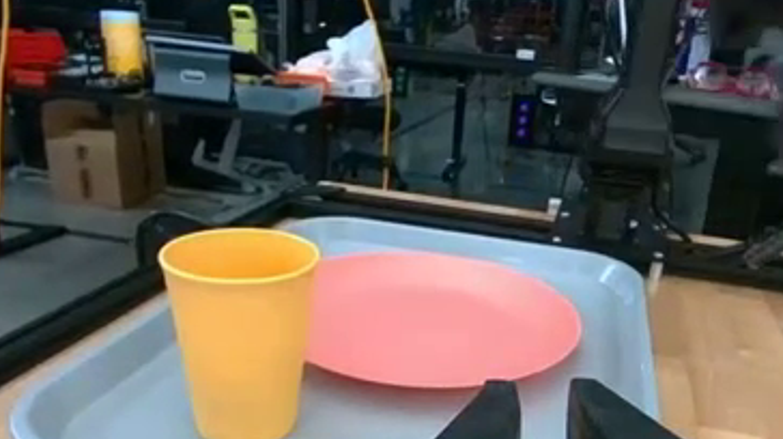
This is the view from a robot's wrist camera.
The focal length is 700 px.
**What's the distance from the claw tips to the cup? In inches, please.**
11 in

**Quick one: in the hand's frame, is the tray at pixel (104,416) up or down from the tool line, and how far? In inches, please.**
down 6 in

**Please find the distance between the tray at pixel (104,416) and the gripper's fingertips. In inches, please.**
15 in

